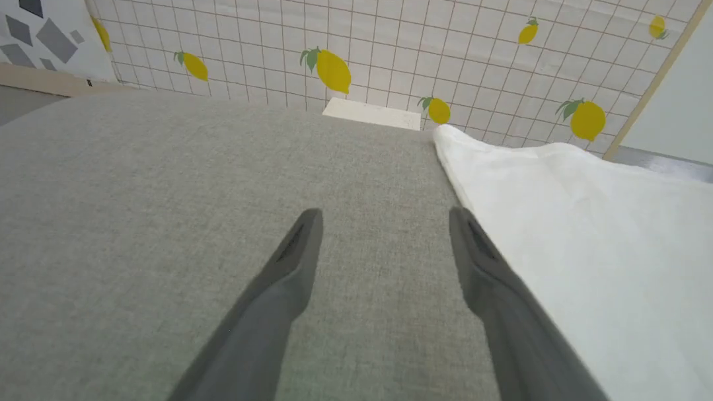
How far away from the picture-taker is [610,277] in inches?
6.16

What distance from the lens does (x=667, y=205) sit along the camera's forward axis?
0.706 feet

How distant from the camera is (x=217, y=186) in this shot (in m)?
0.190

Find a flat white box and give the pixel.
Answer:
(373, 114)

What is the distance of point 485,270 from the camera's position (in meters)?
0.096

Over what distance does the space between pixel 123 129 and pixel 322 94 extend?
60.4 cm

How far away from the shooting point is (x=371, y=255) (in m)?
0.158

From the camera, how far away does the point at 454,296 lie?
0.467 feet

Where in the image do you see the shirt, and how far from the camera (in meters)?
(646, 267), 0.164 meters

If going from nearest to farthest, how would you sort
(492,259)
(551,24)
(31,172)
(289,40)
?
(492,259) < (31,172) < (551,24) < (289,40)

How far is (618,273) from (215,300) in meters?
0.195

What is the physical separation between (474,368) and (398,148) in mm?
164

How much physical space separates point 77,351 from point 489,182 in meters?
0.222

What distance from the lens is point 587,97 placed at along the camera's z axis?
0.677 metres

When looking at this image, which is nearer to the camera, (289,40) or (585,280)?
(585,280)

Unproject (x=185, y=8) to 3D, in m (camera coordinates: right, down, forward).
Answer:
(-0.381, -0.428, 0.721)

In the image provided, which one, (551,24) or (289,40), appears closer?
(551,24)

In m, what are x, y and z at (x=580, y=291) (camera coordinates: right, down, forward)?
(0.107, 0.043, 0.148)

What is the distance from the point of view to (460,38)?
2.155 feet
